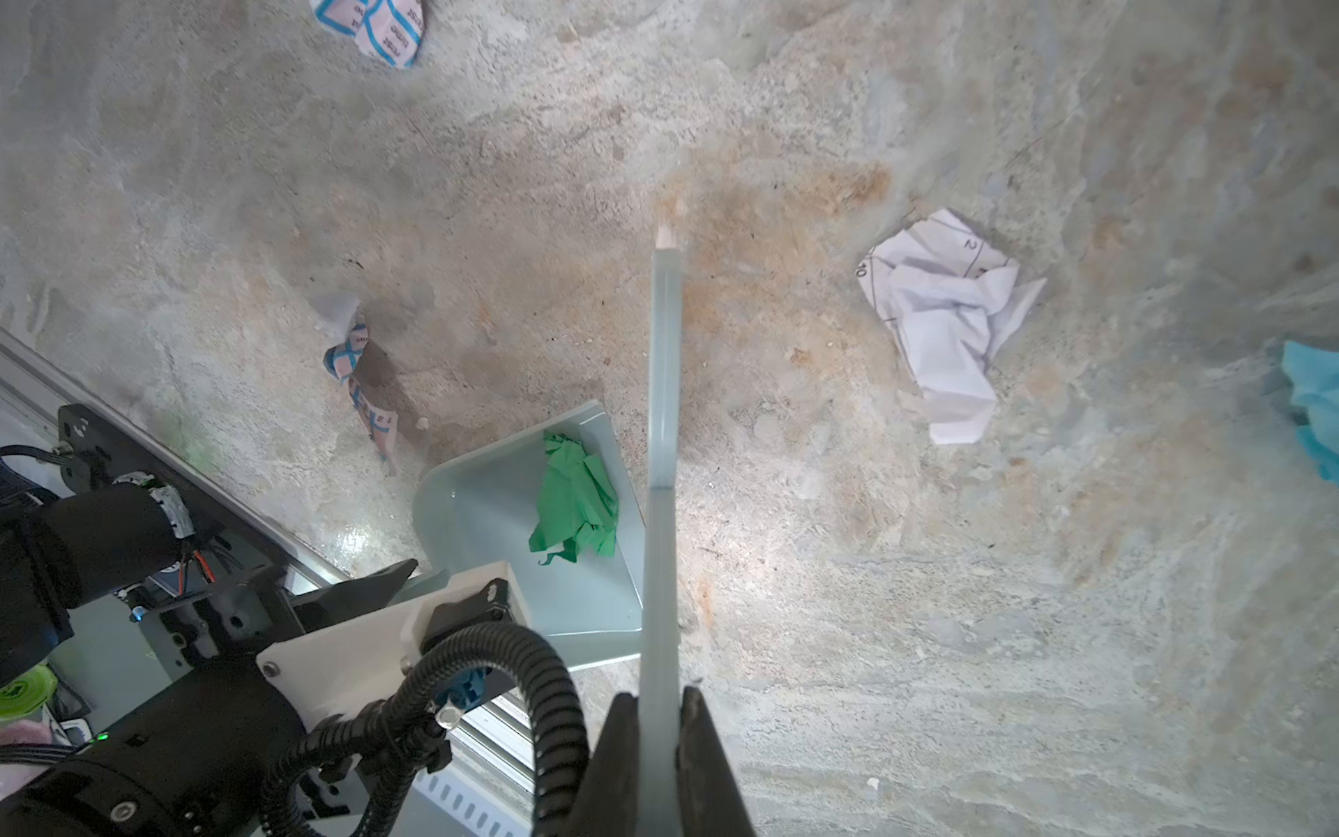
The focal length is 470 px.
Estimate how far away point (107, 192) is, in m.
0.282
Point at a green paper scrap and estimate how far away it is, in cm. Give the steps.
Position in the image: (579, 501)
Edge pixels: (569, 561), (585, 453)
Apparent span = sqrt((585 - 569)^2 + (561 - 453)^2) = 109 px
True span ≈ 5.3 cm
Distance = focal length * true span / apparent span = 470 * 5.3 / 109 = 22.9 cm
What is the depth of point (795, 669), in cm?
24.2
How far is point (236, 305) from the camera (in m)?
0.279
